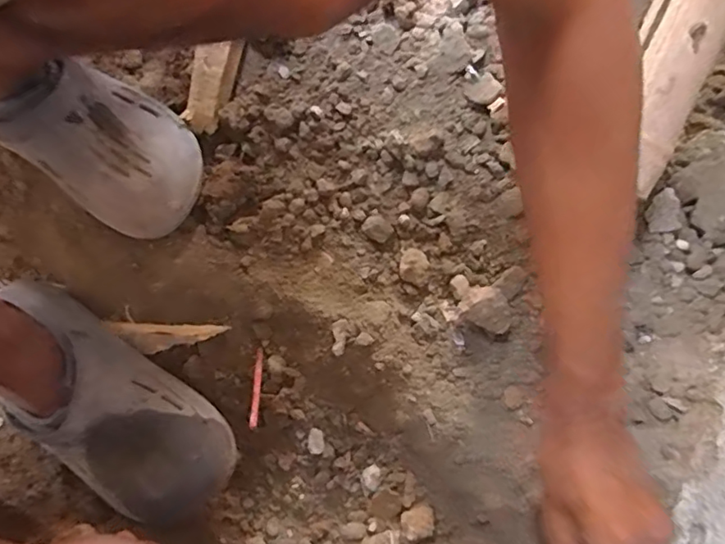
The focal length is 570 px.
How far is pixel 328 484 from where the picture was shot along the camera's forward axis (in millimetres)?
526

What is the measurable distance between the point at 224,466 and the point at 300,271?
183mm

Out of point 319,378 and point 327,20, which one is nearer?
point 327,20

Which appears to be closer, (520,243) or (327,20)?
(327,20)

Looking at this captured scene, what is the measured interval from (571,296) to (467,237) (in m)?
0.20

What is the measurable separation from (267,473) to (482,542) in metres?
0.20

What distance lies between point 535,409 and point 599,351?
5.91 inches

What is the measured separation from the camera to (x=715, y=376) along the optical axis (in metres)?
0.45

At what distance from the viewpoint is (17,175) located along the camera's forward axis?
0.54 metres

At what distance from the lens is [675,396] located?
1.513 ft

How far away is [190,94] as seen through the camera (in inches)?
21.09

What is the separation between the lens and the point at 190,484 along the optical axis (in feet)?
1.56

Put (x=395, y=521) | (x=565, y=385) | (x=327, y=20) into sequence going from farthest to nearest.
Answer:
(x=395, y=521) → (x=565, y=385) → (x=327, y=20)

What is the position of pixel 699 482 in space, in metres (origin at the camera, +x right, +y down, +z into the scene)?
(0.247, 0.154, 0.416)

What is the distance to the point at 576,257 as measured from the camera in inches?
13.09

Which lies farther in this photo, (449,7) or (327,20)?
(449,7)

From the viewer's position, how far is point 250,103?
0.53 metres

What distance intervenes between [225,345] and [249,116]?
0.715 ft

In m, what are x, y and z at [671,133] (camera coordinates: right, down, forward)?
(0.212, -0.095, 0.390)

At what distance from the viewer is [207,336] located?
543 mm

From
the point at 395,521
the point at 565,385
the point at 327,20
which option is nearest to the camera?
the point at 327,20

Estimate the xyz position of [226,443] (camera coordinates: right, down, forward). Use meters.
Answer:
(-0.118, 0.150, 0.495)

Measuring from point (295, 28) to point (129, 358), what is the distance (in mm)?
364
